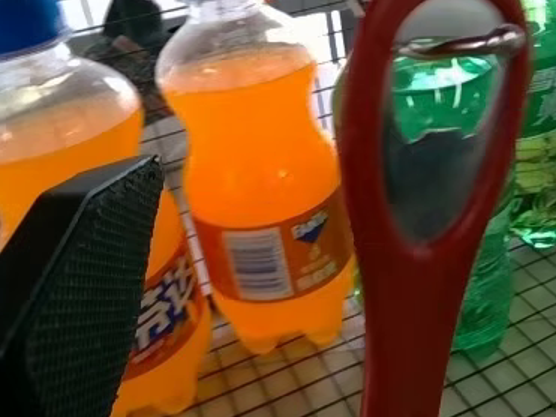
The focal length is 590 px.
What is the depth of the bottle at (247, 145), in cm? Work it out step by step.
Actual span ≈ 5.2 cm
Edges: (186, 160), (319, 128)
Span in pixels = √((319 − 186)² + (160 − 128)²) = 137 px
Depth = focal length × actual span / span in pixels = 590 × 5.2 / 137 = 22.4 cm
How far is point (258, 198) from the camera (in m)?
0.216
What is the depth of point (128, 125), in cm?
19.8
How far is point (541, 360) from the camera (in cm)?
22.9
